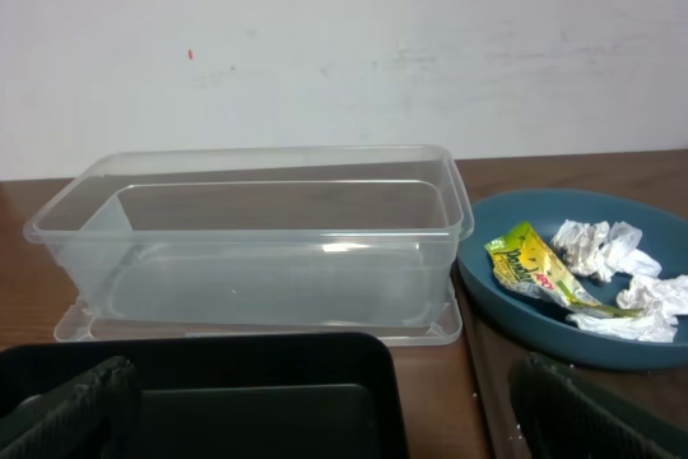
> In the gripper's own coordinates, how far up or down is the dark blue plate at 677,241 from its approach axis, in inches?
down 3.3in
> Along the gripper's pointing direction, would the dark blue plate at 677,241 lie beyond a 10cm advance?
yes
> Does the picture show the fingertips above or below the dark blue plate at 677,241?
below
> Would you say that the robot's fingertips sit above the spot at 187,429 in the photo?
yes
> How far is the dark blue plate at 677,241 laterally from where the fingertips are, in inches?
right 11.5in
